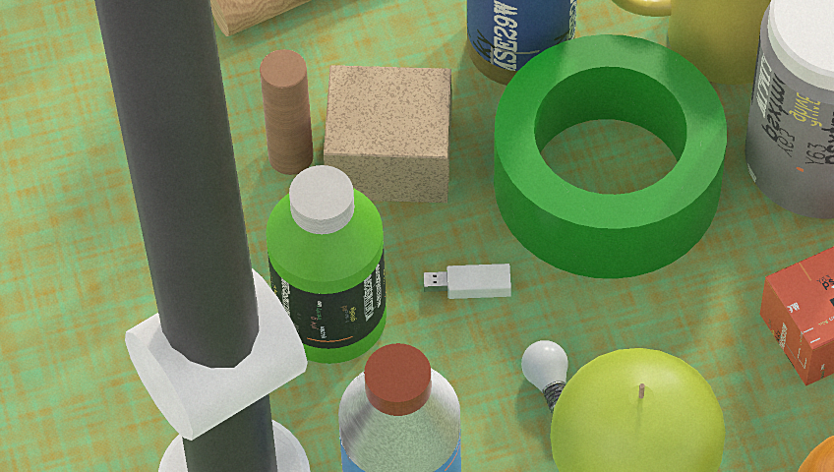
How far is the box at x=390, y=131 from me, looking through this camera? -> 160 centimeters
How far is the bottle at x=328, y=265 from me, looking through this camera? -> 151 centimeters
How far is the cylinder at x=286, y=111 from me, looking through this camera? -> 159 centimeters
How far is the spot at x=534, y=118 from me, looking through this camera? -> 159 centimeters
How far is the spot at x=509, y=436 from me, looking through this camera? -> 156 centimeters
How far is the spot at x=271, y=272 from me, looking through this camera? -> 154 centimeters
